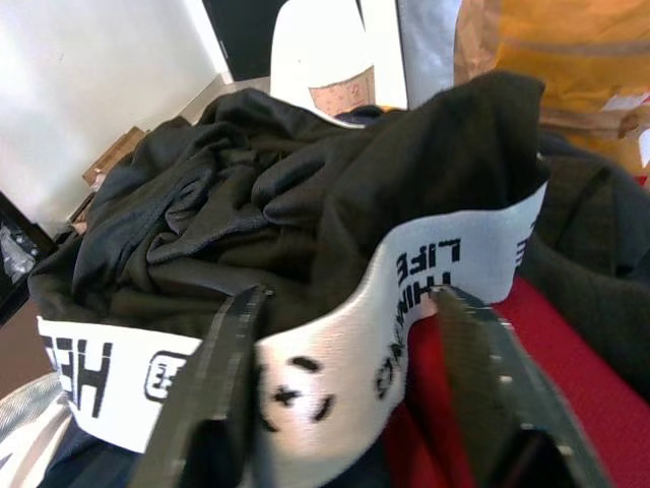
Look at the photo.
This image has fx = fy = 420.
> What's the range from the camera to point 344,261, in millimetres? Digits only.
104
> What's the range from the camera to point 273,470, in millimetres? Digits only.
79
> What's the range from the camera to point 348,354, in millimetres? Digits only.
84
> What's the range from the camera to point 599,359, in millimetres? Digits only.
111
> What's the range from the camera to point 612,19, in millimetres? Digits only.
210
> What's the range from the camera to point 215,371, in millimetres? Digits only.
73
